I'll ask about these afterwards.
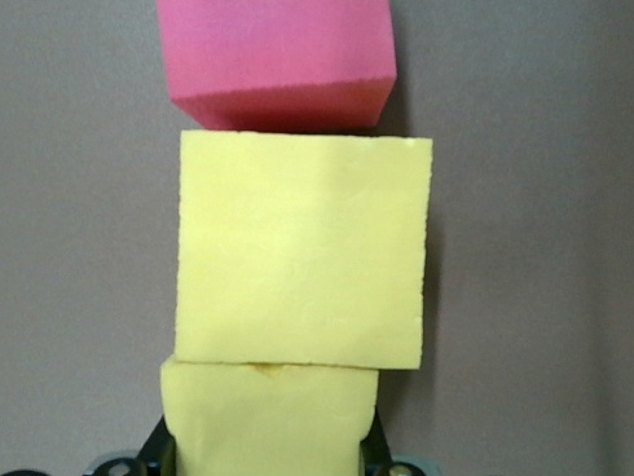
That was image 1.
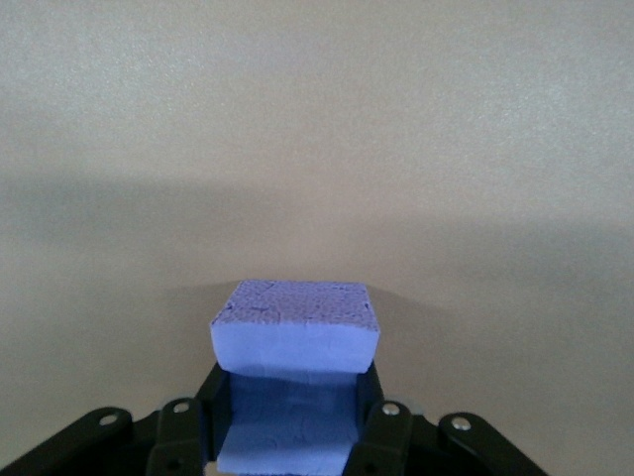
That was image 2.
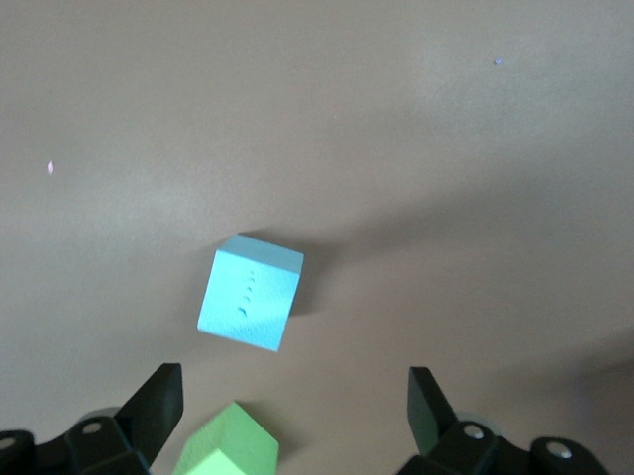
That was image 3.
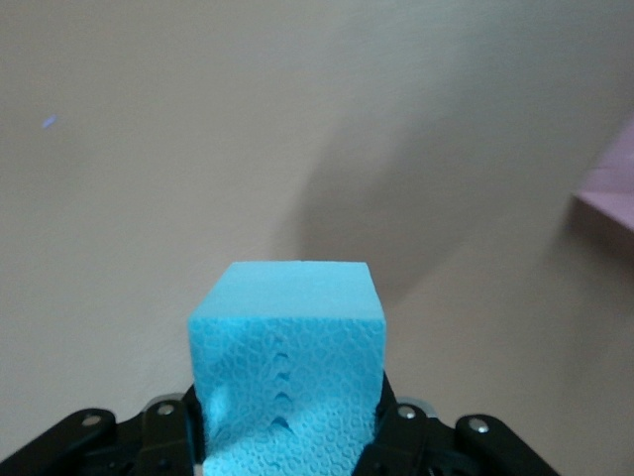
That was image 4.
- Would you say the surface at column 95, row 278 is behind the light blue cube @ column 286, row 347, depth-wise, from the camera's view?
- yes
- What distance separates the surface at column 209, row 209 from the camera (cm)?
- 22.3 centimetres
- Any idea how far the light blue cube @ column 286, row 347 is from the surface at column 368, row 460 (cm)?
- 4.0 centimetres
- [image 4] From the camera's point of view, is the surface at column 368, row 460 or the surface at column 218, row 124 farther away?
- the surface at column 218, row 124
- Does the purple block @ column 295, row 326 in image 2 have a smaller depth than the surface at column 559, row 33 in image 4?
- yes
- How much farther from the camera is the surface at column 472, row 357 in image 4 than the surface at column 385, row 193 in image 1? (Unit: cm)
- 9.6 centimetres
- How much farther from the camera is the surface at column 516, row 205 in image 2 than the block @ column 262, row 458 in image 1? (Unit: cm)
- 4.5 centimetres
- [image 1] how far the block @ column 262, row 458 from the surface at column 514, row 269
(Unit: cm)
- 11.0 centimetres
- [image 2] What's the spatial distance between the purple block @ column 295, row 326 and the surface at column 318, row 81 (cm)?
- 10.7 centimetres
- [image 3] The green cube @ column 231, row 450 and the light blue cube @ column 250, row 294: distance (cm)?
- 13.5 centimetres
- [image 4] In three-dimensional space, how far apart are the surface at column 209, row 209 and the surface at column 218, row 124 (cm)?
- 4.8 centimetres
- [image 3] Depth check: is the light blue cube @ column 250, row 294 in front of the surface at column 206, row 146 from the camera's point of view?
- yes
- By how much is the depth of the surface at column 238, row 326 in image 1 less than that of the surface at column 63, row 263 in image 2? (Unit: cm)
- 6.1 centimetres
